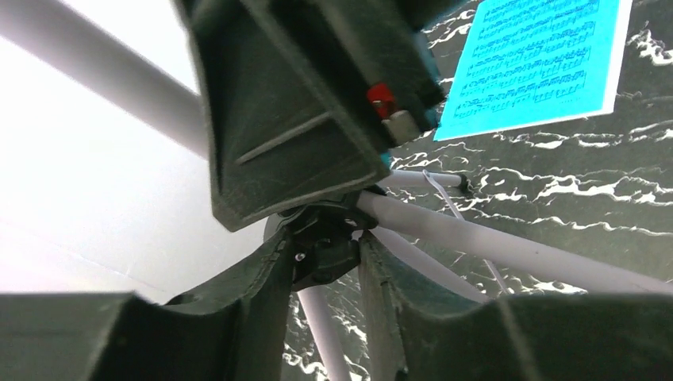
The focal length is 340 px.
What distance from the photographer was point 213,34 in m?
0.090

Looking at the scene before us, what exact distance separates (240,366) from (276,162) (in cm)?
6.6

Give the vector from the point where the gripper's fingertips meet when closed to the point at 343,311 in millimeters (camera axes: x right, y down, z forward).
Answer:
(21, 146, 328)

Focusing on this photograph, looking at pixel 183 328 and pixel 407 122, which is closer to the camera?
pixel 183 328

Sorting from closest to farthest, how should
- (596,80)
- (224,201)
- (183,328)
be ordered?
1. (183,328)
2. (224,201)
3. (596,80)

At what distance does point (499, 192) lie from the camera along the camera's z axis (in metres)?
0.391

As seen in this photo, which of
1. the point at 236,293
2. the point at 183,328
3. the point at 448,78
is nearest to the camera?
the point at 183,328

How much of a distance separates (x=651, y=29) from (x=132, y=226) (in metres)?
0.696

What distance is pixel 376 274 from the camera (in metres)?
0.096

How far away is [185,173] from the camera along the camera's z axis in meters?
0.553

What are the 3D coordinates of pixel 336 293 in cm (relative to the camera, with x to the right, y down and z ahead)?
(1.0, 14.6, 50.5)

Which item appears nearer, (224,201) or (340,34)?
(340,34)

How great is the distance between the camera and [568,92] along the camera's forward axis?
389mm

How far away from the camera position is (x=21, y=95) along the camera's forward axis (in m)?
0.447

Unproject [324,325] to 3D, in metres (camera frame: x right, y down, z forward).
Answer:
(-0.003, 0.068, 0.177)

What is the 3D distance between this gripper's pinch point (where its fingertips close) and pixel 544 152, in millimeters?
333

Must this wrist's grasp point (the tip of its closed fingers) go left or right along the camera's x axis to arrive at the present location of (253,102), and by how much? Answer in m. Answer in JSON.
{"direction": "left", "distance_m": 0.021}

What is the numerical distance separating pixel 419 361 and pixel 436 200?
0.416 m

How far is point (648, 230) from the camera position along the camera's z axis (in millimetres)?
273

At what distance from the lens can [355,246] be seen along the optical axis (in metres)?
0.141

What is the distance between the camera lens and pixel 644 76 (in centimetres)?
33.6

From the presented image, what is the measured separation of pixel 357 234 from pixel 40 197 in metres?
0.522

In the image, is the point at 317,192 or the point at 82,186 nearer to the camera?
the point at 317,192

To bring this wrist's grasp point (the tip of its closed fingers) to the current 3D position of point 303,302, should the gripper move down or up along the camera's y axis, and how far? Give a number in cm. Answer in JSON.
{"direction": "down", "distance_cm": 3.7}

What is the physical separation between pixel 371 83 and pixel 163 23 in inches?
21.83

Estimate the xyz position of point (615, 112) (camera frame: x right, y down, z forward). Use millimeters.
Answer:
(285, -81, 339)

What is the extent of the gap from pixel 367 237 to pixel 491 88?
0.444 m
